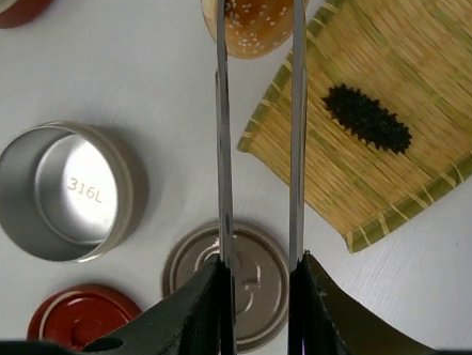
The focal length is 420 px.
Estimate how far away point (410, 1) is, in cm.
31.4
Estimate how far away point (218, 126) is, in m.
0.35
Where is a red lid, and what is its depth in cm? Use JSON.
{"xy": [88, 311], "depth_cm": 38.7}
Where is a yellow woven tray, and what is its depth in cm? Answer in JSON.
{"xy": [420, 29], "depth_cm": 32.0}
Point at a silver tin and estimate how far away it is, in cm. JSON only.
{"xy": [69, 184], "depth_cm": 37.7}
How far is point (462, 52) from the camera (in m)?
0.32
